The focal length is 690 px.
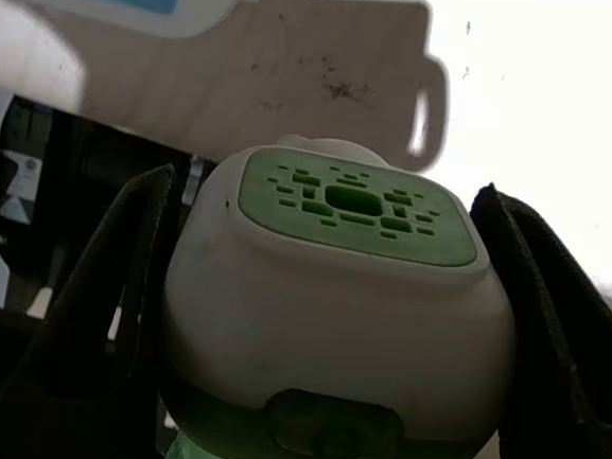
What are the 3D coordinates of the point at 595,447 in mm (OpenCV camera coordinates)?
(30, 23, 73)

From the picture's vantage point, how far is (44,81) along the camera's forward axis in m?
0.26

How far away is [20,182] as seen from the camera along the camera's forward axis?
875 mm

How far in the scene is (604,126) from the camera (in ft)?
0.92

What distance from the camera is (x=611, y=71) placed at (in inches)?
10.54

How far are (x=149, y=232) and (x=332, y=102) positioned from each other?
7.14 inches

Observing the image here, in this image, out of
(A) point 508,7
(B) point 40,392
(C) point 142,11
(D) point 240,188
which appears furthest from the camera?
(A) point 508,7

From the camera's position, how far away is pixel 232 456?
0.288ft

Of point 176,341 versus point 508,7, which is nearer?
point 176,341

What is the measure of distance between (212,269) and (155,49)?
191mm

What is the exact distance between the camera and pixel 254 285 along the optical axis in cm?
8.2

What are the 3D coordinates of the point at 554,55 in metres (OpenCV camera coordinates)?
(0.093, -0.066, 0.263)

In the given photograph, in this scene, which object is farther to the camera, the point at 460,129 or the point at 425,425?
the point at 460,129

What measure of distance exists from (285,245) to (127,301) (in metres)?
0.02

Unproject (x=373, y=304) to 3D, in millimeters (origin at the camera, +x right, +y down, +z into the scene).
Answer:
(8, 9, 83)

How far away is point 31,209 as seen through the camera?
35.35 inches

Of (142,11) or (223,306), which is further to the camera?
(142,11)

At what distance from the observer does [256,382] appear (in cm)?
8.2

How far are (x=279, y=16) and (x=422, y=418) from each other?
0.20 meters

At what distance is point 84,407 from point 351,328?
32 millimetres

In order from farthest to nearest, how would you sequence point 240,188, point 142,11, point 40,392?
point 142,11 > point 240,188 > point 40,392

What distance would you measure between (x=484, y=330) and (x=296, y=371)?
0.95 inches

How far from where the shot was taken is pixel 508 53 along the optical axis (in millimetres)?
263
